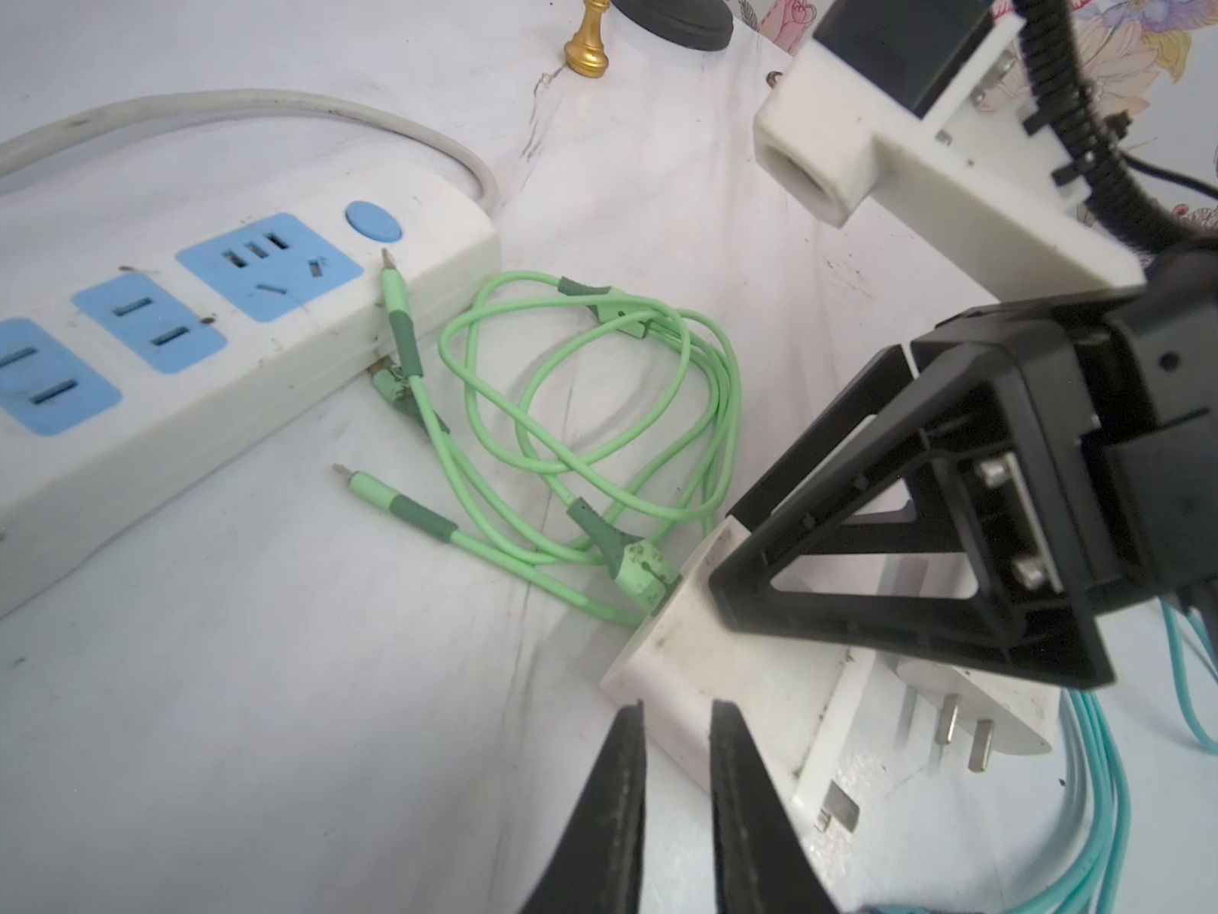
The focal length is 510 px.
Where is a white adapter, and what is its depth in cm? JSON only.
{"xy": [792, 683], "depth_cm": 13.2}
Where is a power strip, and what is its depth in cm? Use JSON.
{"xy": [128, 372], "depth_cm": 12.3}
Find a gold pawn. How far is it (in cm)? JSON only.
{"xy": [585, 49], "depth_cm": 32.6}
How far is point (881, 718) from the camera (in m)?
0.169
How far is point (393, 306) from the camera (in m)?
0.157
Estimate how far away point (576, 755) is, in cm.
13.5
